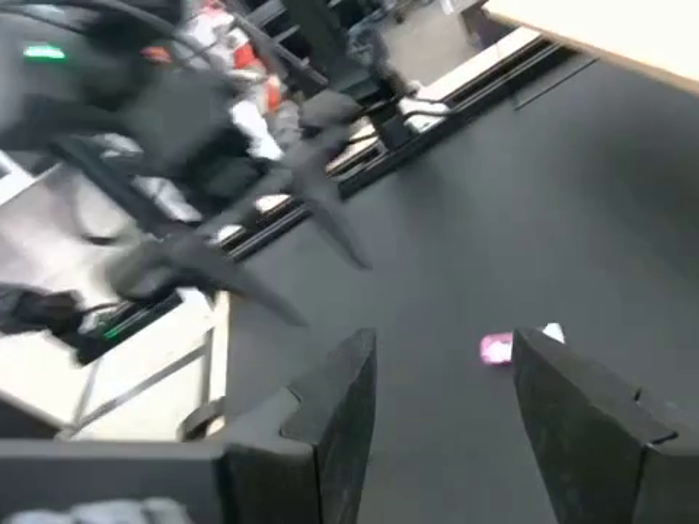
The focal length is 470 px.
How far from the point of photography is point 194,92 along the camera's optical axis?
0.891 feet

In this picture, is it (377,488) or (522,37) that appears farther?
(522,37)

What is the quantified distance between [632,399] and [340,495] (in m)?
0.045

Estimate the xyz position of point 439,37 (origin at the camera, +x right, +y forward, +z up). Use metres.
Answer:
(0.632, 3.252, 1.577)

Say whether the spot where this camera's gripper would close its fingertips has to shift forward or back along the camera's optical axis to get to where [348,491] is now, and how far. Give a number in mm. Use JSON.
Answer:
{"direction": "back", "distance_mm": 32}

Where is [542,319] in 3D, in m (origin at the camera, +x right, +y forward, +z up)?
(0.169, 0.396, -0.050)

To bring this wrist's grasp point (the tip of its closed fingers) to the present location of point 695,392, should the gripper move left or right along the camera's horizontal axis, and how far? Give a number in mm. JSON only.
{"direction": "right", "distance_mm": 211}

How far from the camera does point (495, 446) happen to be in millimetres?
347

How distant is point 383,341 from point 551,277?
0.177 meters

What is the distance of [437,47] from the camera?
123.85 inches

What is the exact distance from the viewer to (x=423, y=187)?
633 mm

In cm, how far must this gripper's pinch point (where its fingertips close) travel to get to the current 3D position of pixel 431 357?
33.9

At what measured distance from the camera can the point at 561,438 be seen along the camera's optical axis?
0.077 metres

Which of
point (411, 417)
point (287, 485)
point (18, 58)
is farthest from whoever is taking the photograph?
point (411, 417)

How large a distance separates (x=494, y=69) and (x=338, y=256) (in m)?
0.379

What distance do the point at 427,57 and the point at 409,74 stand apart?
0.188m

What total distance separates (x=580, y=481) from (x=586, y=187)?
1.529ft

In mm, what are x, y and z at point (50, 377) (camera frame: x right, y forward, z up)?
(-1499, 2527, -585)

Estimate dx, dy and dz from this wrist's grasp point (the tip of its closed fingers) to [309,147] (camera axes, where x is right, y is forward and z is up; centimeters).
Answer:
(-4.6, 19.2, 9.0)

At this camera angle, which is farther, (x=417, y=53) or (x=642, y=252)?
(x=417, y=53)

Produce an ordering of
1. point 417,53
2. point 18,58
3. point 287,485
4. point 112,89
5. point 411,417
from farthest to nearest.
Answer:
point 417,53, point 411,417, point 112,89, point 18,58, point 287,485

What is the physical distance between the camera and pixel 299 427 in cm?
6.2

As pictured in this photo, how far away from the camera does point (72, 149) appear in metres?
0.620

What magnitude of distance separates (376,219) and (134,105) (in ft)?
1.275

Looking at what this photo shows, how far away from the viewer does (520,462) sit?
32.9 cm

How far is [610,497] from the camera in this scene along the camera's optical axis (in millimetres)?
62
